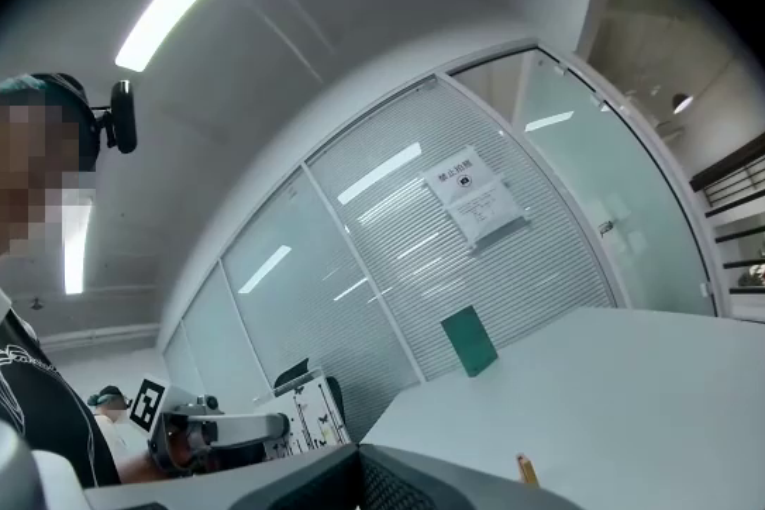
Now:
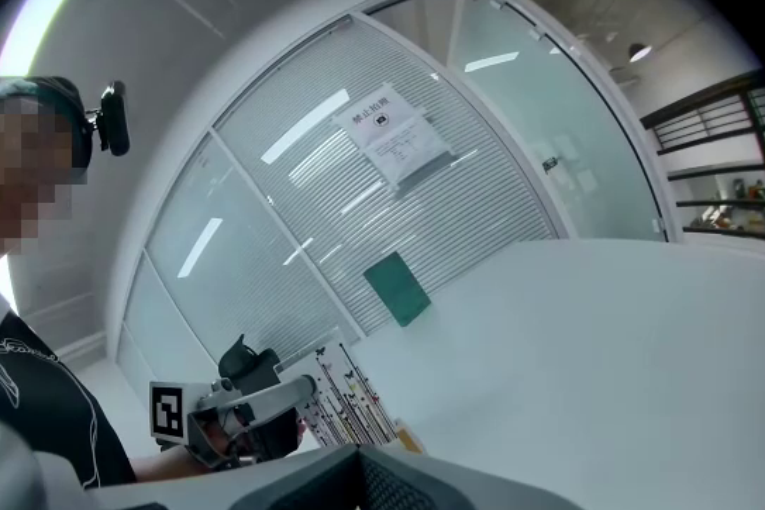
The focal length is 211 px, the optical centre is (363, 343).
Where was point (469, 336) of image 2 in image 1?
[548, 392]
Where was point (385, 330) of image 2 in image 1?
[450, 377]
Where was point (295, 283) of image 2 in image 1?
[364, 319]
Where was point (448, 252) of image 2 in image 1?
[515, 310]
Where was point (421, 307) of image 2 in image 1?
[489, 361]
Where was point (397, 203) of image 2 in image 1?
[473, 260]
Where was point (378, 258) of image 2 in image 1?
[450, 308]
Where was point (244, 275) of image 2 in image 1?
[315, 303]
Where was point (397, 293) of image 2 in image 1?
[469, 345]
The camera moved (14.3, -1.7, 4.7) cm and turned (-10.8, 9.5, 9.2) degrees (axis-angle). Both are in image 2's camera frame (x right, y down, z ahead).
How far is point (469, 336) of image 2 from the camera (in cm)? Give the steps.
Match in image 1: (548, 392)
Lens distortion: too large to triangulate
Depth ≈ 44.0 cm
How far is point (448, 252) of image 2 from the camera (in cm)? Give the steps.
Match in image 1: (515, 310)
Lens distortion: too large to triangulate
Depth ≈ 88.6 cm
